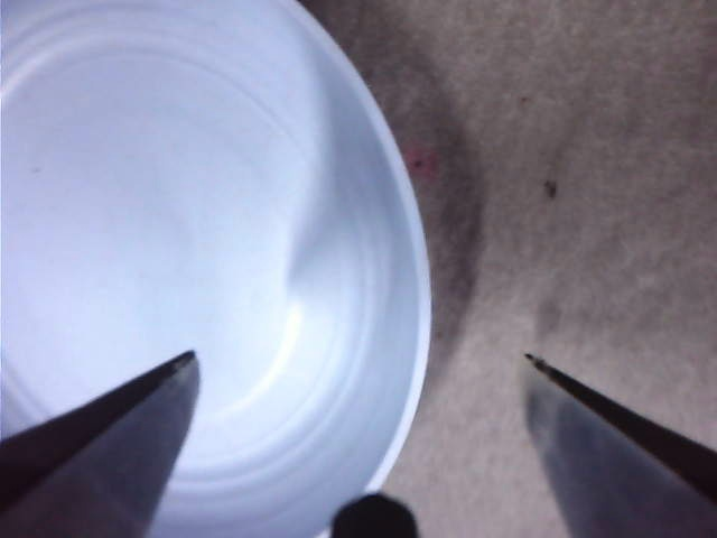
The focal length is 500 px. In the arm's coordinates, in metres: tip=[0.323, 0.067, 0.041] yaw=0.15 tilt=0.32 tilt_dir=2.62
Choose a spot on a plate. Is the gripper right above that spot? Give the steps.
Plate: pixel (207, 195)
Going straight down, the gripper lands at: (389, 333)
Offset right in the image ≈ -0.062 m
Offset up in the image ≈ 0.043 m
Image right, in the arm's axes = (cos(yaw), sin(yaw)) = (cos(0.15), sin(0.15)) = (0.989, 0.149)
Image up, in the arm's axes = (-sin(yaw), cos(yaw)) = (-0.149, 0.989)
Move = offset right × image right + offset up × image up = -0.062 × (0.989, 0.149) + 0.043 × (-0.149, 0.989) = (-0.068, 0.033) m
New position = tip + move = (0.323, 0.067) + (-0.068, 0.033) = (0.255, 0.100) m
Length of the move = √((-0.068)² + 0.033²) = 0.076 m
Lined up (within 0.02 m)? 0.076 ≥ 0.02, so no
